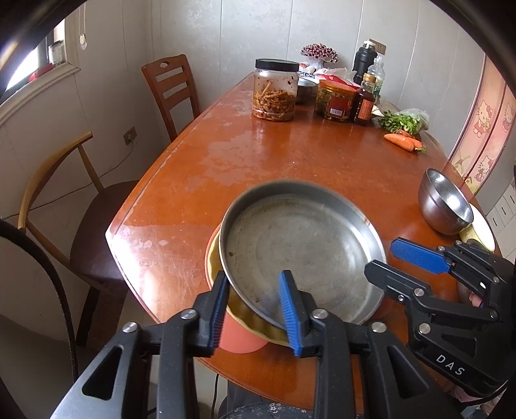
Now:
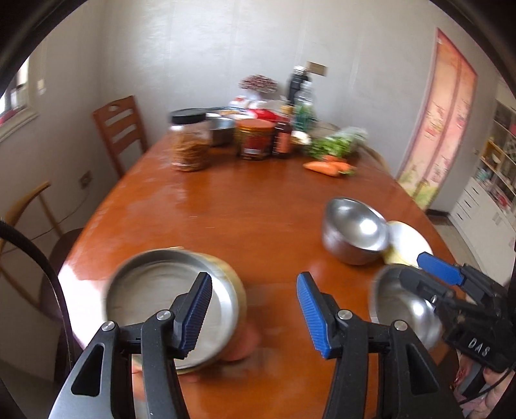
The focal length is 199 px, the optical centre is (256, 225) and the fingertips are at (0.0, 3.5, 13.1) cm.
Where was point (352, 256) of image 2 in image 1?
[447, 224]
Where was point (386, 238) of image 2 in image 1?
[470, 215]
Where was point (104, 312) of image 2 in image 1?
[221, 255]
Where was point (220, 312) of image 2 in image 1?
[365, 259]
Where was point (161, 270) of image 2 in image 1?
[286, 209]
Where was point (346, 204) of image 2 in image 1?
[439, 177]
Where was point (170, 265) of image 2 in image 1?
[299, 204]
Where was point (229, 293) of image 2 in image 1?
[375, 240]
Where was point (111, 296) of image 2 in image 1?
[227, 238]
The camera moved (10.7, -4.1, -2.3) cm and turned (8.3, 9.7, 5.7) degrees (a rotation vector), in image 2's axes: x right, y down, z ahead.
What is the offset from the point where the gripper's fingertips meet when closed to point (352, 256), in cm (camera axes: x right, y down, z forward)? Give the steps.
In image 1: (447, 224)
Lens distortion: too large to triangulate
Depth by eye ≈ 25.1 cm
Right of the camera ≈ 13.4 cm
Down from the camera ≈ 4.4 cm
Offset = (right, down, depth) - fingertips = (13.4, 4.4, 25.1) - (0.0, 3.5, 13.1) = (13.4, 0.9, 12.0) cm
Is that point where the fingertips would close? no
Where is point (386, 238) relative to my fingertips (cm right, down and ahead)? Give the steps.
In image 1: (470, 215)
Lens distortion: too large to triangulate
Depth by eye ≈ 25.7 cm
Right of the camera ≈ 20.0 cm
Down from the camera ≈ 2.0 cm
Offset = (right, down, depth) - fingertips = (20.0, 2.0, 25.7) - (0.0, 3.5, 13.1) = (20.0, -1.5, 12.6) cm
Is that point where the fingertips would close? no
